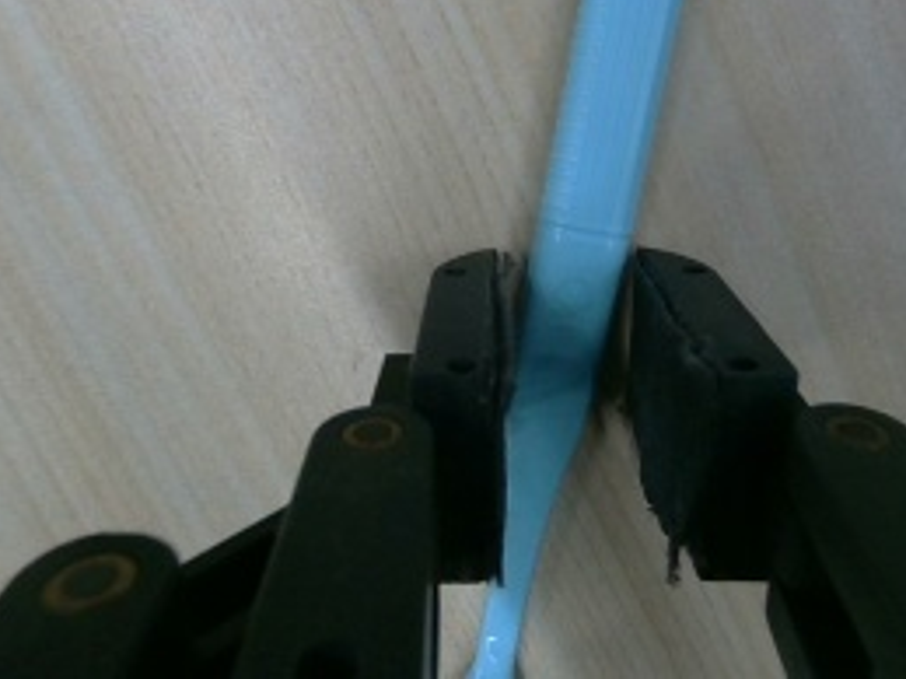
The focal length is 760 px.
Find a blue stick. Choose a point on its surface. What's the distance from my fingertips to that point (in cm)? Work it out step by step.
Where the fingertips would meet: pixel (572, 310), depth ≈ 11.4 cm
Blue stick: pixel (624, 50), depth ≈ 9.6 cm
Ahead = object depth − fingertip depth = 9.6 − 11.4 = -1.8 cm
Right of the fingertips ≈ 0.5 cm
Down from the fingertips ≈ -3.4 cm
Distance = √(ahead² + right² + down²) = √((-1.8)² + 0.5² + (-3.4)²) = 3.9 cm
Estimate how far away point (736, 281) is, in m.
0.11
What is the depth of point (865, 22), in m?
0.10
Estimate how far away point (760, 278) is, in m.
0.11
